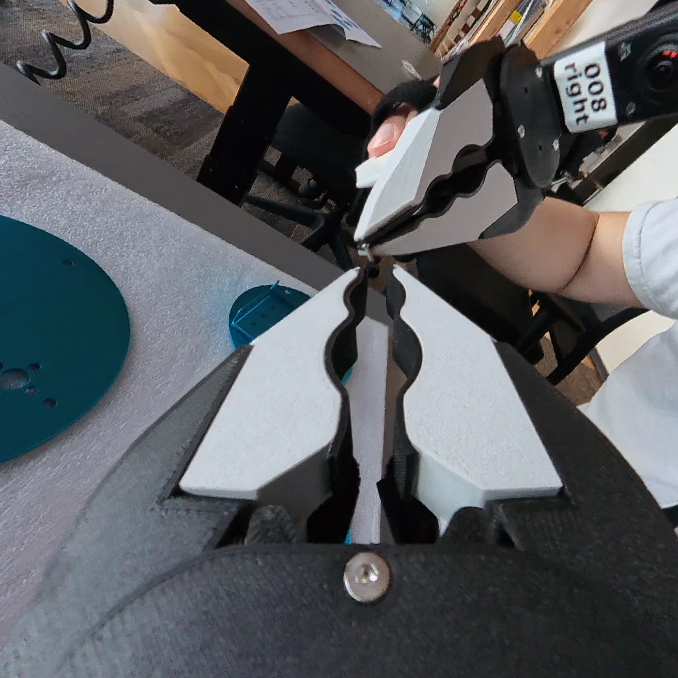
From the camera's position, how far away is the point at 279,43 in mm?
474

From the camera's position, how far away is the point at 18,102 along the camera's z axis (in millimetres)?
241

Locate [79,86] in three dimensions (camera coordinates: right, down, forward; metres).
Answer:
(-0.894, -0.899, 1.407)

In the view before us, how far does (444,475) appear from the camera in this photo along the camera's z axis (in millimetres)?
68

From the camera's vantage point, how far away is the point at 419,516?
210 millimetres

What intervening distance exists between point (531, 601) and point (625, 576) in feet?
0.05

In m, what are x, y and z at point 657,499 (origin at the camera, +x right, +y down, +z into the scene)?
(0.209, 0.102, 0.241)

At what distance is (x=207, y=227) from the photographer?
0.26 meters

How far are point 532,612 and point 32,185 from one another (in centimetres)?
26.3

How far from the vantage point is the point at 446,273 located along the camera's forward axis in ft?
3.37

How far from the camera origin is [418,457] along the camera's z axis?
7.1 centimetres

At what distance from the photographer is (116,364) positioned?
0.18 m

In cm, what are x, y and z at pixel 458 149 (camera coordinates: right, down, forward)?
(5.3, -8.2, 15.6)

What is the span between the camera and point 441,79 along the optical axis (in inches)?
6.09
